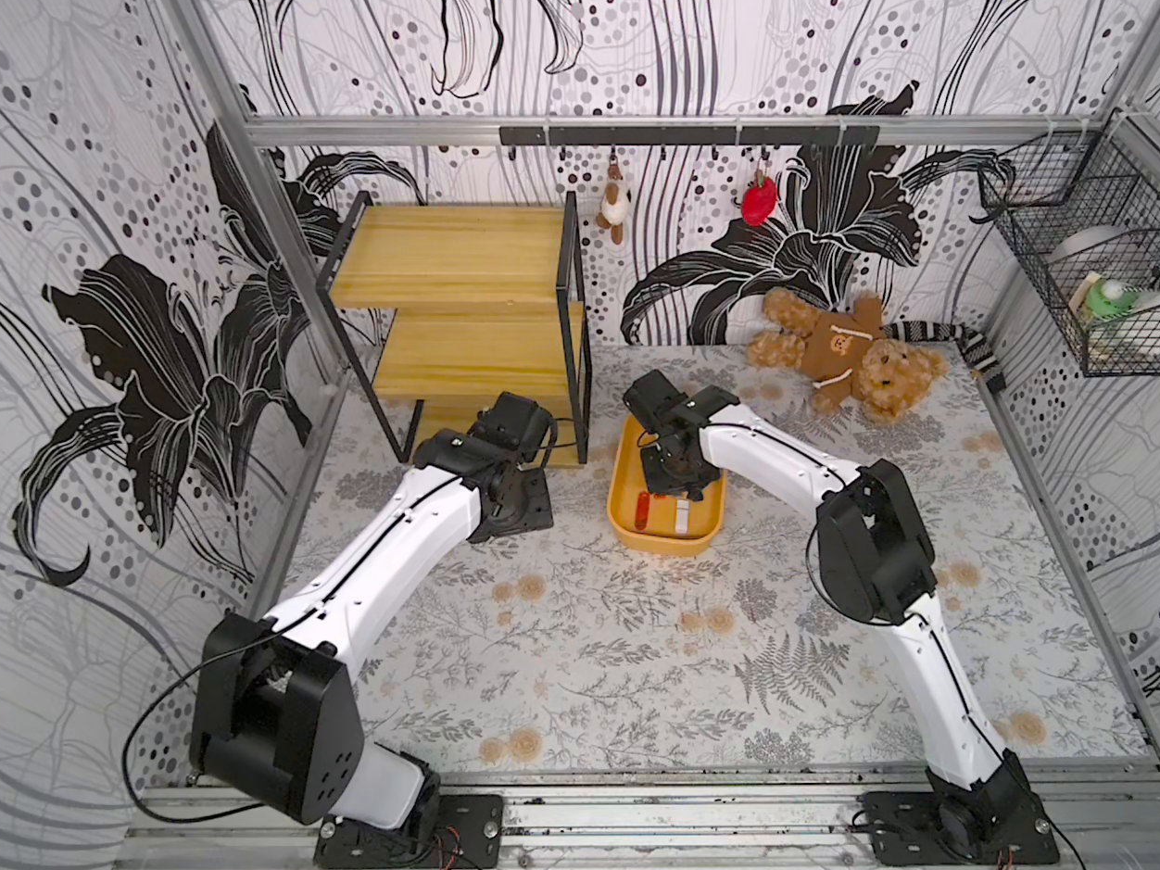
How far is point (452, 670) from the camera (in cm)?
87.4
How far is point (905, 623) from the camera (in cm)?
62.1
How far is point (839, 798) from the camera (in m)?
0.783
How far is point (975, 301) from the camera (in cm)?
120.4
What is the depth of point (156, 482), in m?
0.801
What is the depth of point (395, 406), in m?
1.164
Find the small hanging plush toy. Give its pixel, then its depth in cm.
(612, 213), 96.0 cm
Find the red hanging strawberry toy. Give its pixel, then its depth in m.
(758, 201), 0.961 m
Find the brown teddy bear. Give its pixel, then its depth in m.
(846, 354), 1.117 m
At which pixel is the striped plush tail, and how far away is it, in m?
(977, 350), 1.227 m
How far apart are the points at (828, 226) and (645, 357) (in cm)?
38.2
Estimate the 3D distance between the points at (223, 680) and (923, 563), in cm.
56.7
